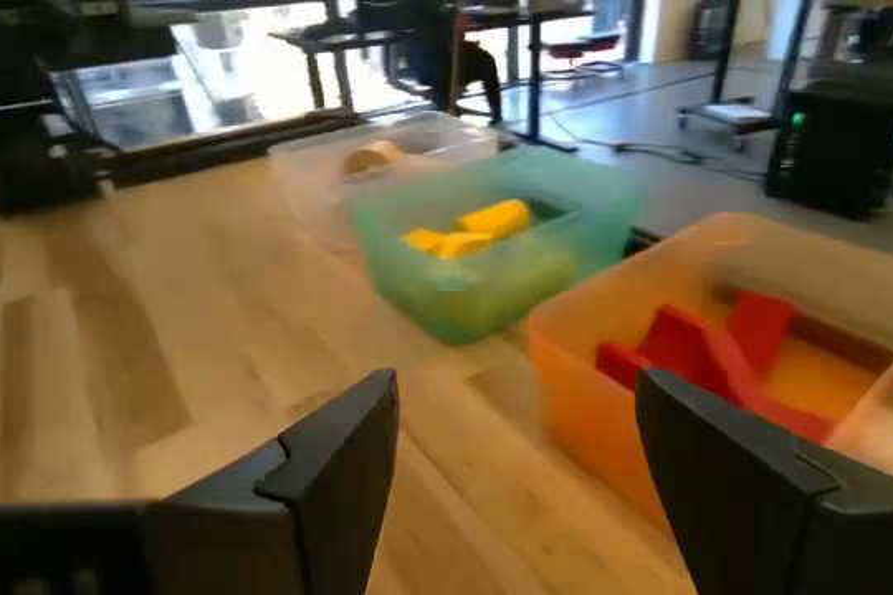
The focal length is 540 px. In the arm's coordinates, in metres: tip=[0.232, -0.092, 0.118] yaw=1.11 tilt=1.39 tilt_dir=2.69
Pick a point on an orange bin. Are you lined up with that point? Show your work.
Orange bin: pixel (860, 314)
Where the gripper would land if lowered vertically: below the image
Offset right in the image ≈ 0.198 m
Offset up in the image ≈ 0.168 m
Image right, in the arm's axes = (cos(yaw), sin(yaw)) = (cos(1.11), sin(1.11)) = (0.445, 0.896)
Image up, in the arm's axes = (-sin(yaw), cos(yaw)) = (-0.896, 0.445)
Move = offset right * image right + offset up * image up = 0.198 * (0.445, 0.896) + 0.168 * (-0.896, 0.445) = (-0.062, 0.252) m
Goal = tip + move = (0.232, -0.092) + (-0.062, 0.252) = (0.170, 0.160) m
Length of the move = sqrt((-0.062)^2 + 0.252^2) = 0.260 m
Lined up (within 0.02 m)? 0.260 >= 0.02, so no
